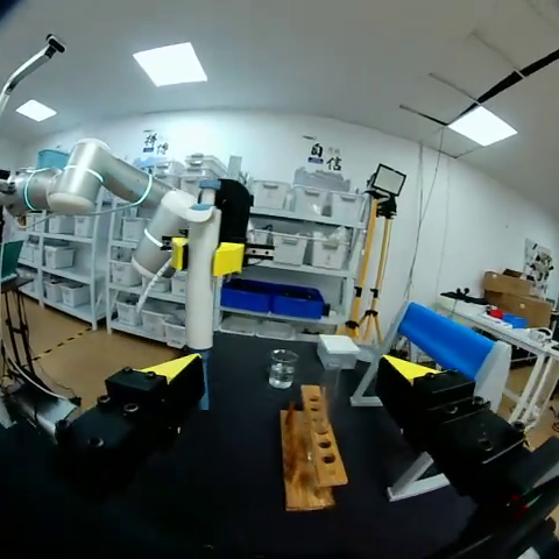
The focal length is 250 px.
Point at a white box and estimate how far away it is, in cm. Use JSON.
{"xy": [289, 245], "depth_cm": 189.4}
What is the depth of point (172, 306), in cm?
227.4
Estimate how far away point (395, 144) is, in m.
2.445
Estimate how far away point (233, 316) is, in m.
2.378
